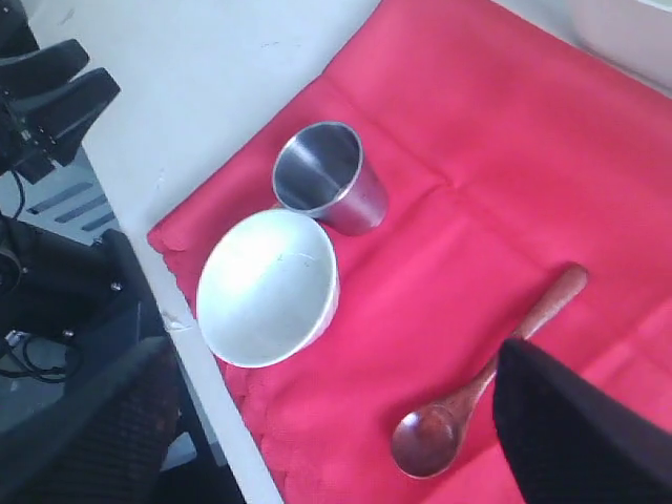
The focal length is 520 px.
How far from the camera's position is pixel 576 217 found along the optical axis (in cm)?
36.3

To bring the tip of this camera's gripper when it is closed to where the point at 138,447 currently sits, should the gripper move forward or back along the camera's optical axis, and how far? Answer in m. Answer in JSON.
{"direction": "back", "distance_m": 0.022}

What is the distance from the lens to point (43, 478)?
0.067 m

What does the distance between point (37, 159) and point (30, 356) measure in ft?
0.909

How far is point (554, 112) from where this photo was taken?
0.394 meters

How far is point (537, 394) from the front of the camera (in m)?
0.098

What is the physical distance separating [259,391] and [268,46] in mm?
379

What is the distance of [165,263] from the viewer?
0.533 m

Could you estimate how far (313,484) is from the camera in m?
0.381

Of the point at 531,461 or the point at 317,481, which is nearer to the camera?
the point at 531,461

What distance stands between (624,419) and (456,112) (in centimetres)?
38.0

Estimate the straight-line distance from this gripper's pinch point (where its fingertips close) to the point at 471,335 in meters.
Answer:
0.269

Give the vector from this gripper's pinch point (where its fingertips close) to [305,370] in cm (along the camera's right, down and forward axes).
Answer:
(-2.5, 7.7, 29.5)

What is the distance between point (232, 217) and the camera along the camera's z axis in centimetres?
50.4

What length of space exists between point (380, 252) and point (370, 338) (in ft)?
0.231

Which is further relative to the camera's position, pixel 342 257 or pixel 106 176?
pixel 106 176

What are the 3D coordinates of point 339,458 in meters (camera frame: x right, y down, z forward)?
(0.004, 0.165, 0.378)

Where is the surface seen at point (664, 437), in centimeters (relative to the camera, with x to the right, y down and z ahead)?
(5.0, 3.1, 7.8)

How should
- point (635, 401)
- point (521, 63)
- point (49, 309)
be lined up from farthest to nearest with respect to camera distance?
point (49, 309) > point (521, 63) > point (635, 401)

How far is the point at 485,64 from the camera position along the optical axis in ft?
1.434

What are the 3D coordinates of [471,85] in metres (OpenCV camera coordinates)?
(0.116, -0.123, 0.437)

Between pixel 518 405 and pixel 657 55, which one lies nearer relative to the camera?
pixel 518 405

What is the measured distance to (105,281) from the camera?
54.5 cm

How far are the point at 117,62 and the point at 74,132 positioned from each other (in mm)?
368

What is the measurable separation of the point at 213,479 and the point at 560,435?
39.6cm

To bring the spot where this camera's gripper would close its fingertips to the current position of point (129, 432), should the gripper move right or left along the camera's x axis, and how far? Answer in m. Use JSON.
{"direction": "left", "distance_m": 0.039}

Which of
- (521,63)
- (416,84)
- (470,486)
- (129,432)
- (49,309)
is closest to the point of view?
(129,432)
